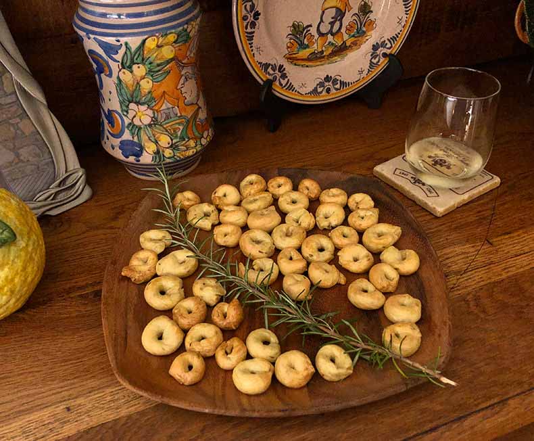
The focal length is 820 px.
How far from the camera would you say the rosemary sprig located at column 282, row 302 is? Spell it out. Seven hundred eighty-six millimetres.
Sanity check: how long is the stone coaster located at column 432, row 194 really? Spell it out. One hundred forty-one millimetres.
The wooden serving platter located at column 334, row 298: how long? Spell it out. Three hundred seventeen millimetres.
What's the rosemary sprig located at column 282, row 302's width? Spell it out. Fifty-six millimetres.
